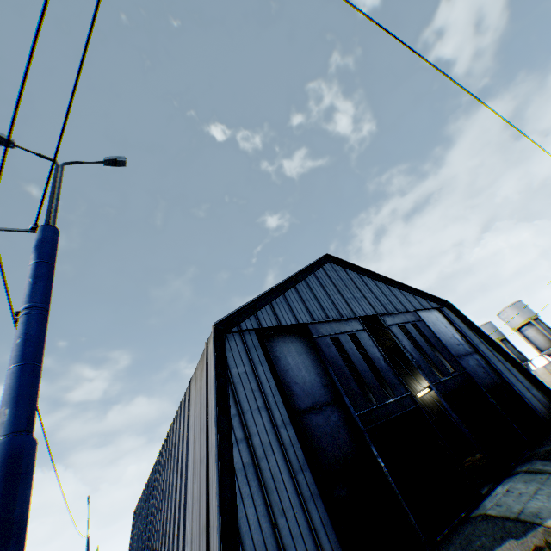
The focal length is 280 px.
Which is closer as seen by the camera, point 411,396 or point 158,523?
point 411,396

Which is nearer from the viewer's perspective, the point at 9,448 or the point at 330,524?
the point at 9,448

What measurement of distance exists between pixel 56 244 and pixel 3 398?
2.00 m

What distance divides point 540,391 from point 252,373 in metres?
24.1

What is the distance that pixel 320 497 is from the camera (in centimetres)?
1034

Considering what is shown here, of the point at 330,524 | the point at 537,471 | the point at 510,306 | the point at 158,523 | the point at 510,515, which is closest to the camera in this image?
the point at 330,524

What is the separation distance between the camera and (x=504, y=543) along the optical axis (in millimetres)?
9102

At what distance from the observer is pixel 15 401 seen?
2.25 metres

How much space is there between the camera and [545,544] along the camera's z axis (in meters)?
8.35

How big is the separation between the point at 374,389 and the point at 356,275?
10678mm

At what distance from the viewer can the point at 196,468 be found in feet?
39.9

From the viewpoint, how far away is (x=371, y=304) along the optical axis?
21.1 meters

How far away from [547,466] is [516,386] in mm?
9151

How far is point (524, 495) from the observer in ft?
38.0

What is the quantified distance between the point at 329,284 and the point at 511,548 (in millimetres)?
14864

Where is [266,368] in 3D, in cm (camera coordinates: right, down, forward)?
(-44, 451, 1341)

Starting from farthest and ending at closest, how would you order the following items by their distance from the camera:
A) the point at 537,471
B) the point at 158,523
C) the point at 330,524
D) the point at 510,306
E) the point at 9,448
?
the point at 510,306, the point at 158,523, the point at 537,471, the point at 330,524, the point at 9,448

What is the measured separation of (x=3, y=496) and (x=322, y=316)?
16739 mm

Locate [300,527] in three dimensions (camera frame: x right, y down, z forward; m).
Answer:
(0.84, 8.62, 9.43)

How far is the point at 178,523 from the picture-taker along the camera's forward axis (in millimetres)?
13320

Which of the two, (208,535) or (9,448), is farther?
(208,535)

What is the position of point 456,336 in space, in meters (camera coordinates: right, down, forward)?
(14.99, 5.02, 22.78)

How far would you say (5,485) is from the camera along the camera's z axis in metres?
1.89
